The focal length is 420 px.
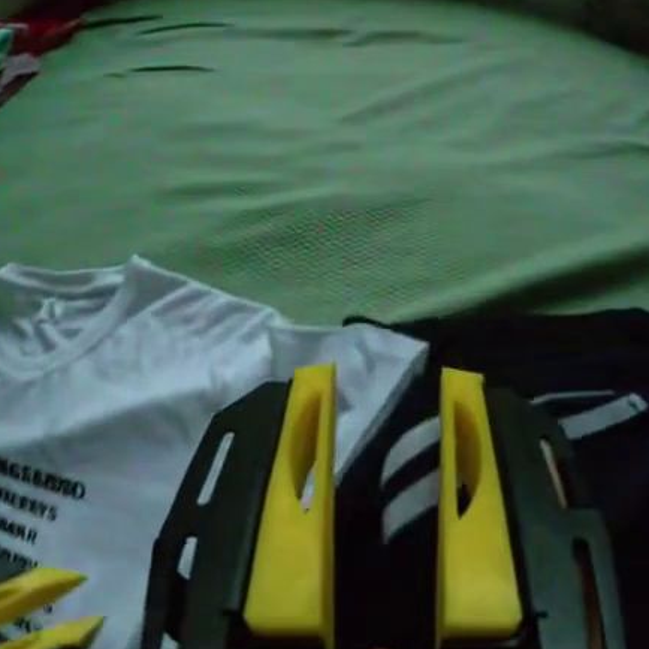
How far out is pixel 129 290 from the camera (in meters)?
0.412

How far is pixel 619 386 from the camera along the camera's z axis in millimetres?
199

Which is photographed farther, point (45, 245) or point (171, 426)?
point (45, 245)

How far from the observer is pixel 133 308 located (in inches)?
15.96

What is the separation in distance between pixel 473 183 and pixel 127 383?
0.428 m

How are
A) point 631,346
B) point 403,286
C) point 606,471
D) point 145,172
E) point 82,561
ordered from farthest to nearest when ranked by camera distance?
1. point 145,172
2. point 403,286
3. point 82,561
4. point 631,346
5. point 606,471

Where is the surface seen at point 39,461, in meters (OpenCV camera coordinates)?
(-0.266, 0.112, 0.329)

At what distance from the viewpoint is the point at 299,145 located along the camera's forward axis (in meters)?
0.522

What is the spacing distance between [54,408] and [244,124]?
425mm

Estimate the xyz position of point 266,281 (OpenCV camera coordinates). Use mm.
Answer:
(-57, -42, 414)

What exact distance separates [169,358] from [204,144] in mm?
316

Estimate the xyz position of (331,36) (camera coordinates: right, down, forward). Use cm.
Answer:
(-0.7, -56.9, 74.1)

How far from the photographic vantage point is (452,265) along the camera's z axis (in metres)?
0.406

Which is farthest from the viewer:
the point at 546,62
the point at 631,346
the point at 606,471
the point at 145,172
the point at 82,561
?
the point at 546,62

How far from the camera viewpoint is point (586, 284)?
0.376 m

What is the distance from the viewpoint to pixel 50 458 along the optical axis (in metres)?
0.330

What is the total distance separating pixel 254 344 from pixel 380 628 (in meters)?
0.248

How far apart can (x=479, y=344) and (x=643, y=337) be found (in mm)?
116

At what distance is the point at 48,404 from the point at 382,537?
347 mm

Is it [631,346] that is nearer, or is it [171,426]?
[631,346]

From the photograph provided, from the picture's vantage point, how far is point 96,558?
28.8 cm

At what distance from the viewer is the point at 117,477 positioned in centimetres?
31.9
